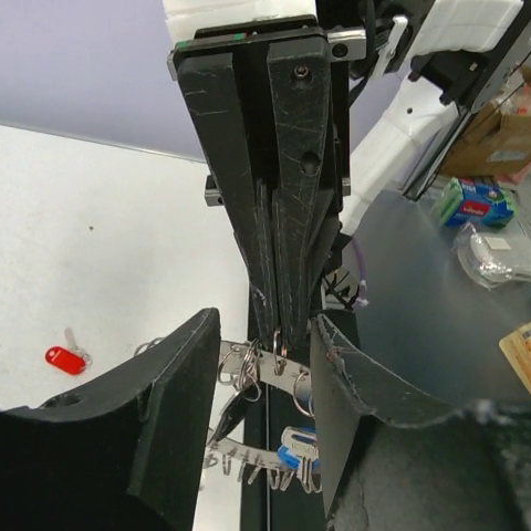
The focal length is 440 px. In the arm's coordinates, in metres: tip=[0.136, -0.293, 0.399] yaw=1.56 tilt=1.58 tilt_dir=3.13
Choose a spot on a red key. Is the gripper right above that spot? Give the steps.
Red key: at (64, 358)
Going straight down, the gripper lands at: (184, 521)
Error right in the picture ~ -0.161 m
Error up in the picture ~ 0.155 m
Picture right, in the arm's axes = (cos(yaw), sin(yaw)) = (cos(1.56), sin(1.56)) = (0.011, 1.000)
Picture up, in the arm's axes = (-sin(yaw), cos(yaw)) = (-1.000, 0.011)
Move = error right * picture right + error up * picture up = -0.161 * (0.011, 1.000) + 0.155 * (-1.000, 0.011) = (-0.157, -0.159) m
New position = tip + move = (0.136, -0.293) + (-0.157, -0.159) = (-0.021, -0.452) m
Distance to move = sqrt((-0.157)**2 + (-0.159)**2) = 0.223 m
Lined up (within 0.02 m)? 0.223 >= 0.02, so no
